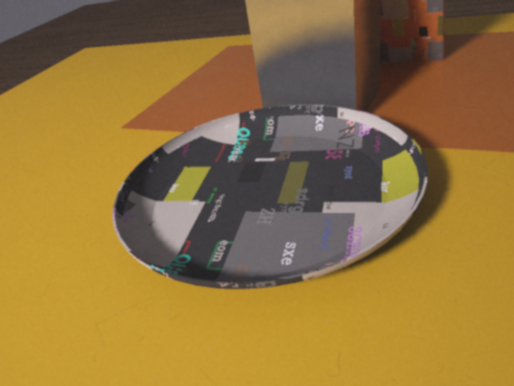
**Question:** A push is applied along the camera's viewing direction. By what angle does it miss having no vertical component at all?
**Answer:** About 34 deg.

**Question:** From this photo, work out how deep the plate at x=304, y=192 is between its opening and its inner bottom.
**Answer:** About 1.6cm.

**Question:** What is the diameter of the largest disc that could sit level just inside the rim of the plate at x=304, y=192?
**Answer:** About 18.7cm.

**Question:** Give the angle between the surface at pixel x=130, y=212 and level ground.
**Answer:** About 36 deg.

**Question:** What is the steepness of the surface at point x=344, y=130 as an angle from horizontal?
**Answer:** About 29 deg.

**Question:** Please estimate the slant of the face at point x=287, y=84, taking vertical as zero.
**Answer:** About 0 deg.

